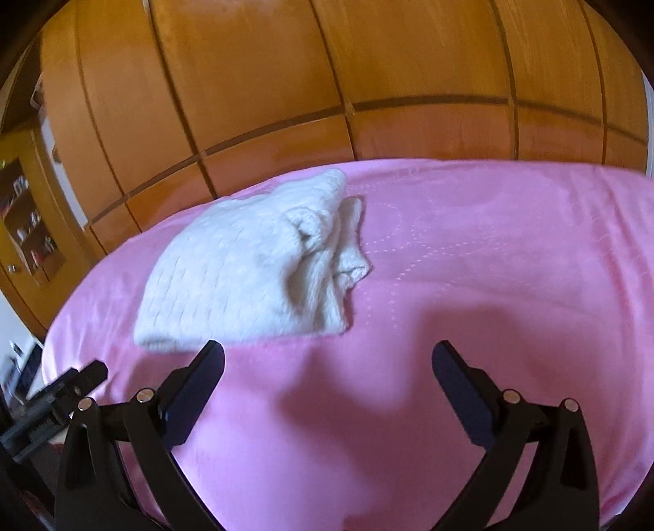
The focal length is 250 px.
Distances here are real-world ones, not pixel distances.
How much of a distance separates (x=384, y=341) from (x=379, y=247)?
0.410ft

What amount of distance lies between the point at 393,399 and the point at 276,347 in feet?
0.342

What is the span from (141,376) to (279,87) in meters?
0.634

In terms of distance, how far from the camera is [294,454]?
0.137 meters

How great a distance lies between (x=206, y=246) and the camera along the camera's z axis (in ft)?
0.867

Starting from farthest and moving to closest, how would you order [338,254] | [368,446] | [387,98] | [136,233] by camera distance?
[136,233]
[387,98]
[338,254]
[368,446]

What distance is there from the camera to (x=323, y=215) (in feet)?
0.811

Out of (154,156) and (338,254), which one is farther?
(154,156)

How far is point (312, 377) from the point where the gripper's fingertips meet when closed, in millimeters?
63

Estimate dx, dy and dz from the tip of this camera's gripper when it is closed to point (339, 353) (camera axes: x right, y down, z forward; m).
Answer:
(0.007, 0.020, 0.061)

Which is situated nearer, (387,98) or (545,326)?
(545,326)

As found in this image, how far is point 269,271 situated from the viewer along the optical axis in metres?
0.197

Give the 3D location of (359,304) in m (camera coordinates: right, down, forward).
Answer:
(0.027, 0.022, 0.222)

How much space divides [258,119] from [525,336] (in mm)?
672

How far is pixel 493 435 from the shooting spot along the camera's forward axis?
0.057m

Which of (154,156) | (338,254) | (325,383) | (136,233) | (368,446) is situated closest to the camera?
(368,446)

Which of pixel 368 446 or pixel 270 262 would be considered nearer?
pixel 368 446

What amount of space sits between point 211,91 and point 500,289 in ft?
2.379

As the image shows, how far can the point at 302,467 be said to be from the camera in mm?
130

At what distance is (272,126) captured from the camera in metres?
0.547

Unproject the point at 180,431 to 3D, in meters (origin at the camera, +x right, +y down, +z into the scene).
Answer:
(-0.052, 0.054, 0.068)

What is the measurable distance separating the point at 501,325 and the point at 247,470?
21.8cm

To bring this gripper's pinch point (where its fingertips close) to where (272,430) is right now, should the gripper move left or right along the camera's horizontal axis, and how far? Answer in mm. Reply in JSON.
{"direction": "left", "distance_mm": 40}

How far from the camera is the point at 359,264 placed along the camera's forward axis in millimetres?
247

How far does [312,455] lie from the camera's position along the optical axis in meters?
0.135

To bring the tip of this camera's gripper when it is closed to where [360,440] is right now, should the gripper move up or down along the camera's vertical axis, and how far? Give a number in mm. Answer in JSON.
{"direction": "down", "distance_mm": 64}

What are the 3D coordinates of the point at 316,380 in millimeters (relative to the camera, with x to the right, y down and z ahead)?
(-8, 73, 177)
